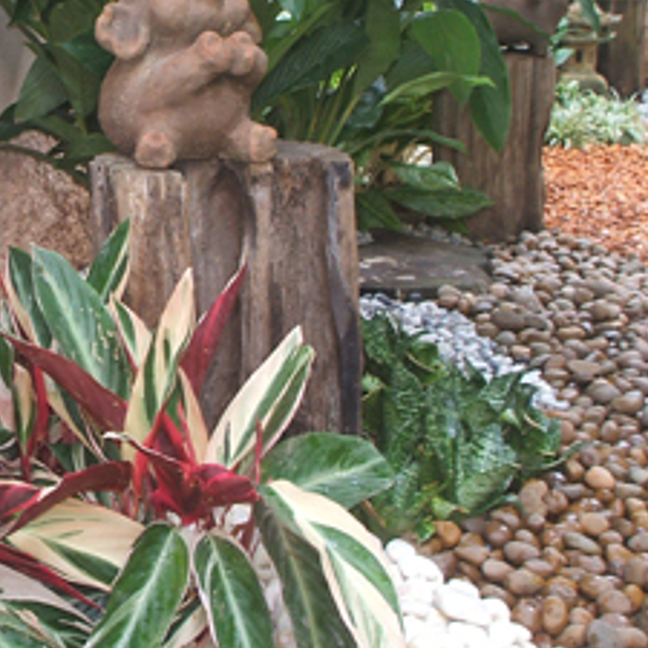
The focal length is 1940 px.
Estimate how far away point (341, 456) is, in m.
1.649
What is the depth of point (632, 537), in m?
1.932
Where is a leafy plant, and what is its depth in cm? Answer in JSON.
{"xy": [38, 516], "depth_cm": 164.2}
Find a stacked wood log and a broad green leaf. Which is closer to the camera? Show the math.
Stacked wood log: pixel (272, 249), depth ~ 193.2 cm
Broad green leaf: pixel (312, 623), depth ~ 157.8 cm
Depths: 157.8 < 193.2
Closer: broad green leaf
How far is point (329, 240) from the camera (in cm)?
192.1
